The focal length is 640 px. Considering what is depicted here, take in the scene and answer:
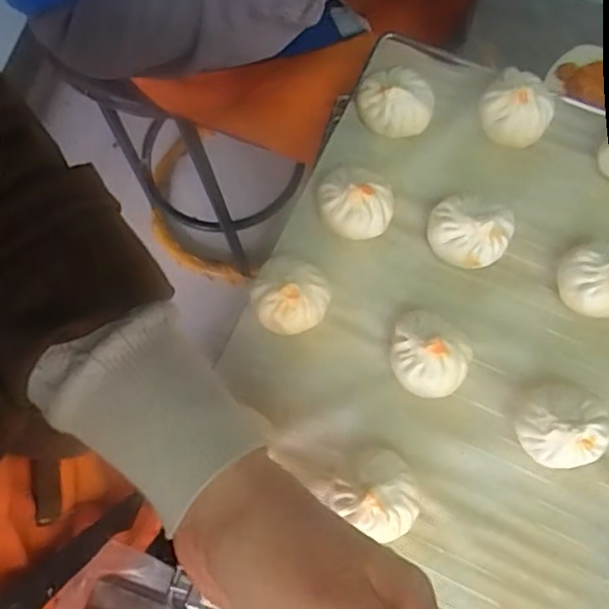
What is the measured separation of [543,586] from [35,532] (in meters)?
0.32

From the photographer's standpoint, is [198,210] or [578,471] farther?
[198,210]

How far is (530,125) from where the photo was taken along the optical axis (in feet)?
1.51

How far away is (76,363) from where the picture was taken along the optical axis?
0.23 metres

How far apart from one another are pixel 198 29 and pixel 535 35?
1.274 ft

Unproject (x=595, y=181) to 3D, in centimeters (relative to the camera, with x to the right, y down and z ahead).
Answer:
(21.4, -9.0, 46.8)

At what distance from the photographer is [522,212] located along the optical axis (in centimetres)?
47.0

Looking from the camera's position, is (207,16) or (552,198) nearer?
(207,16)

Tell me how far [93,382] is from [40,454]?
19.3cm

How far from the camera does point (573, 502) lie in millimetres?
411

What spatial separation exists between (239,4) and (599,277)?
27.9 centimetres

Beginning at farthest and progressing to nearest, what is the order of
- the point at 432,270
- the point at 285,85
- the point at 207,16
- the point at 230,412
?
the point at 285,85
the point at 432,270
the point at 207,16
the point at 230,412

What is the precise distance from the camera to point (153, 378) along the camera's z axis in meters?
0.23

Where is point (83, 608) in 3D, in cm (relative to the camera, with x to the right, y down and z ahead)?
(-16.1, 22.1, 46.4)

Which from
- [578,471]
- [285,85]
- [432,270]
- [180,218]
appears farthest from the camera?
[180,218]

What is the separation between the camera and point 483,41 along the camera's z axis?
0.63 metres

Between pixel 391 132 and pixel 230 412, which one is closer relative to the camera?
pixel 230 412

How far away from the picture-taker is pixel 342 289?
46.3 centimetres

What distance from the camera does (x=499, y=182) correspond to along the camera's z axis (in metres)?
0.48

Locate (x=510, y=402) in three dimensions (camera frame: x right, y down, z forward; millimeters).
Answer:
(139, 66, 430)

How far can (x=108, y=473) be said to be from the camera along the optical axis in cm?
49.0

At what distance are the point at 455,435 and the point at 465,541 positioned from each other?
66 millimetres

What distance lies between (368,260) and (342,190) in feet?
0.18
